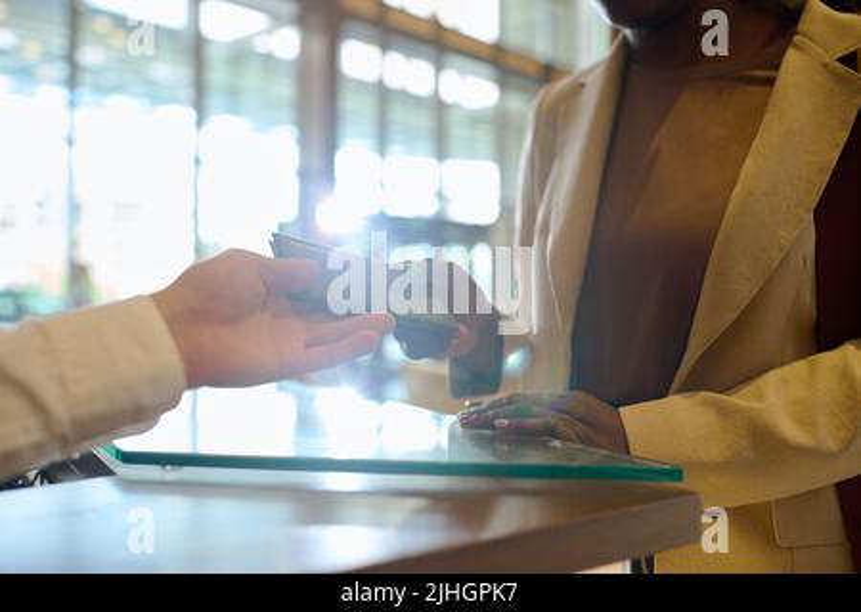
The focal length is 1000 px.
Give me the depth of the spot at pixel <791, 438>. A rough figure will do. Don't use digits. eighty-three centimetres
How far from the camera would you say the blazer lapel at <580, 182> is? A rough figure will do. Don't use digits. one hundred nine centimetres
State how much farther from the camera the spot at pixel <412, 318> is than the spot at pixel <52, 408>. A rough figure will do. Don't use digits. twenty-two centimetres
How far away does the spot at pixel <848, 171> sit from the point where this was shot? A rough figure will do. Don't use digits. ninety-two centimetres
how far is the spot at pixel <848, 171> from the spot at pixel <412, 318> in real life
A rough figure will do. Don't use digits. forty-three centimetres
